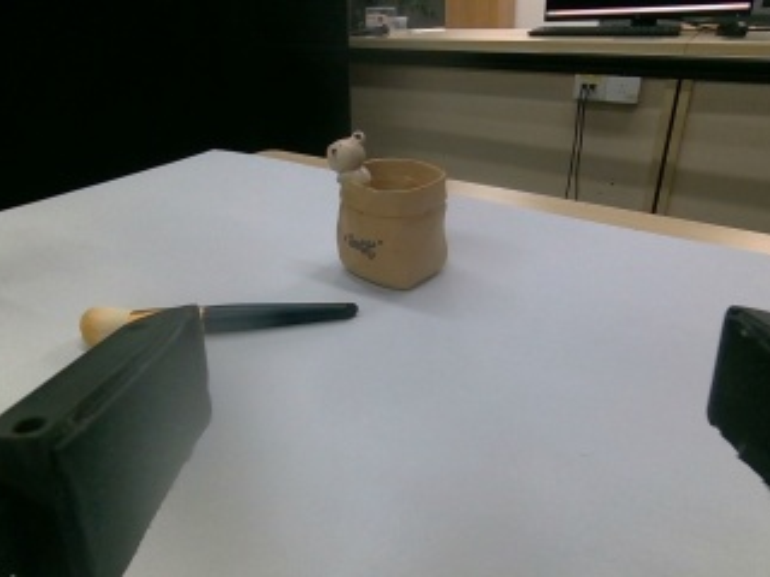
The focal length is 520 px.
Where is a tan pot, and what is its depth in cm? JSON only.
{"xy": [391, 239], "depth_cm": 36.0}
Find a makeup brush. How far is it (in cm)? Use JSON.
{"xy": [224, 318], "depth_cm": 33.3}
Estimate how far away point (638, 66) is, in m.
1.052
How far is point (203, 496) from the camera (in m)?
0.227
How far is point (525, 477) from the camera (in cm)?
23.1
